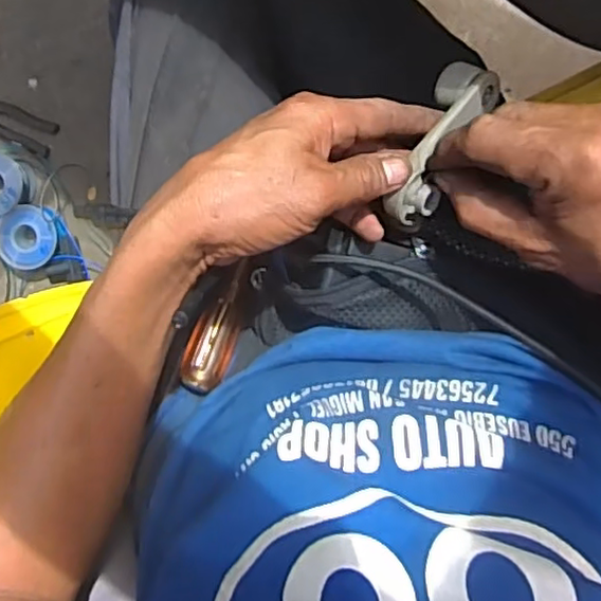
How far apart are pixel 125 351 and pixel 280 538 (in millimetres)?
111

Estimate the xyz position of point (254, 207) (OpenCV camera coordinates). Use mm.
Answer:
(-23, -44, 306)

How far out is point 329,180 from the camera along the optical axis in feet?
1.029

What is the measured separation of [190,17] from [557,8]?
31.9cm

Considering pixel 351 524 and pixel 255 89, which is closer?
pixel 351 524

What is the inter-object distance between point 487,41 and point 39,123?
2.216 ft

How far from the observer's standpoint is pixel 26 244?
3.185 feet

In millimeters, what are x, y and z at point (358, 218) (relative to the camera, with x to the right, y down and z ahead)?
(30, -48, 375)

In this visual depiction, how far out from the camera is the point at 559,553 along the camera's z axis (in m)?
0.313

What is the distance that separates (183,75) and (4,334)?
0.809 feet

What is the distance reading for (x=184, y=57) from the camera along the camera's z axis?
1.522ft

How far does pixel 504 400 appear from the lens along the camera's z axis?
1.160ft

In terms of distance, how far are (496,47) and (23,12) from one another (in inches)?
27.88

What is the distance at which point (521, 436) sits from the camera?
0.347 m

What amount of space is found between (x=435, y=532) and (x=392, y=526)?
17 mm

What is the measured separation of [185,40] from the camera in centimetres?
46.3

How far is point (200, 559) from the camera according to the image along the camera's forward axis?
311mm

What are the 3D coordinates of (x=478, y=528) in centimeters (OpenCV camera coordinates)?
(7.1, 9.2, 31.4)

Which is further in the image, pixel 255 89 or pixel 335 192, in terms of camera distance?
pixel 255 89

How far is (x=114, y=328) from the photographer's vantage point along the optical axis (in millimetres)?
322
